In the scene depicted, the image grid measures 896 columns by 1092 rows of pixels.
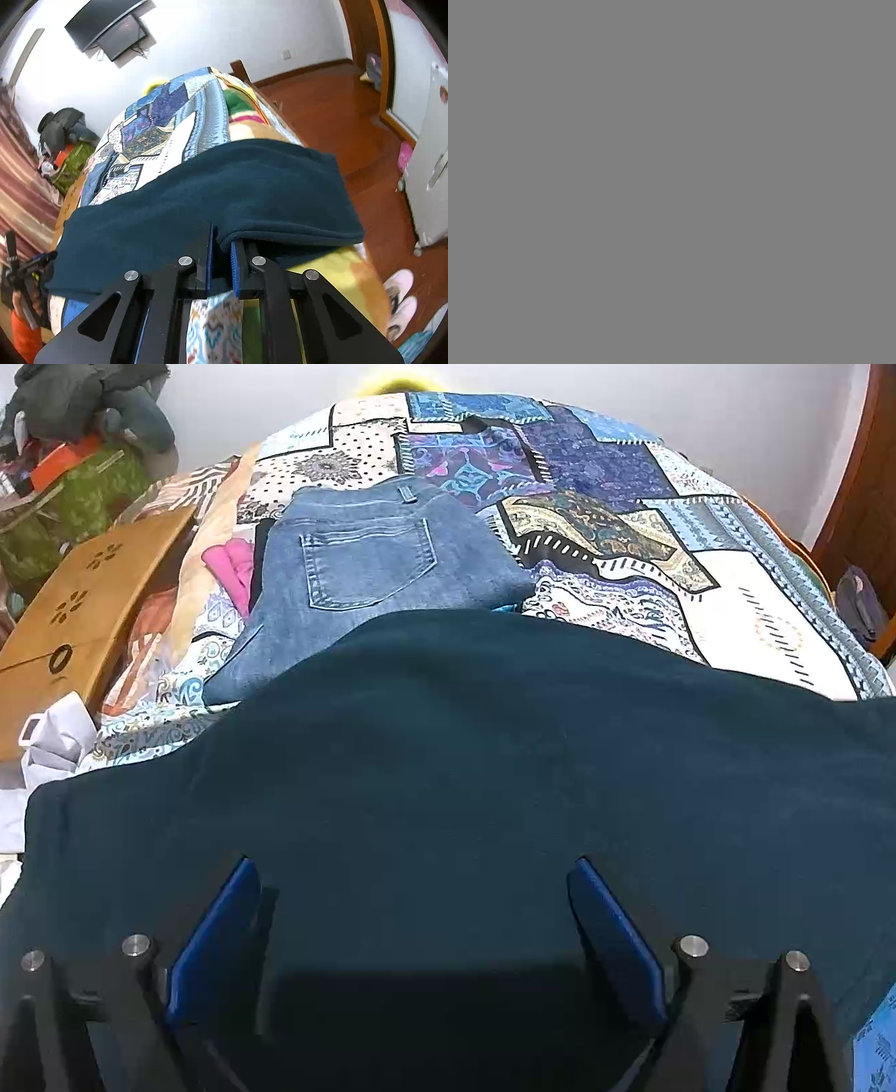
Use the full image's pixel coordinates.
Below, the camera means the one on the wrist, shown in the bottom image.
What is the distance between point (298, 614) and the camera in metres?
0.299

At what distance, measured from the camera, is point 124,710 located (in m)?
0.368

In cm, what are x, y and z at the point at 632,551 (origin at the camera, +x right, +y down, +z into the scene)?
(17.8, -16.8, 34.1)

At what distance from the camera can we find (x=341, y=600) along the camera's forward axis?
301mm

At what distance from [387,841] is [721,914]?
116mm

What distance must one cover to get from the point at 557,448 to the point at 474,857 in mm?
648

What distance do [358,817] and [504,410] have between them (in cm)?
75.2

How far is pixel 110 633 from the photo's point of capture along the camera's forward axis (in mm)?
374

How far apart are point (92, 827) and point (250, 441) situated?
155.3 cm

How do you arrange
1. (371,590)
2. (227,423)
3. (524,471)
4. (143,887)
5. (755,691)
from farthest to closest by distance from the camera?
1. (227,423)
2. (524,471)
3. (371,590)
4. (755,691)
5. (143,887)

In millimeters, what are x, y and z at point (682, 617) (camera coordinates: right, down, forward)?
(205, -96, 309)

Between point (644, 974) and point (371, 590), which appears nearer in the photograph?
point (644, 974)

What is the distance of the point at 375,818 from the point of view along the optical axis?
0.139 meters

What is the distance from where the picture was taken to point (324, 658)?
0.195 meters

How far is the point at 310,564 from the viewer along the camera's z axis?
0.327 m

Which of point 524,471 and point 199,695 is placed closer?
point 199,695

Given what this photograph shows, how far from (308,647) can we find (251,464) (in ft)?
1.607

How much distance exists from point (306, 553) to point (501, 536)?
174mm

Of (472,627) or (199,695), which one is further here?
(199,695)

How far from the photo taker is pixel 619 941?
0.076 meters

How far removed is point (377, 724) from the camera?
16.3 centimetres

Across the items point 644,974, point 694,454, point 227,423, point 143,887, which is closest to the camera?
point 644,974

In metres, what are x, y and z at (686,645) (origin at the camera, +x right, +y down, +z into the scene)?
(0.193, -0.067, 0.289)
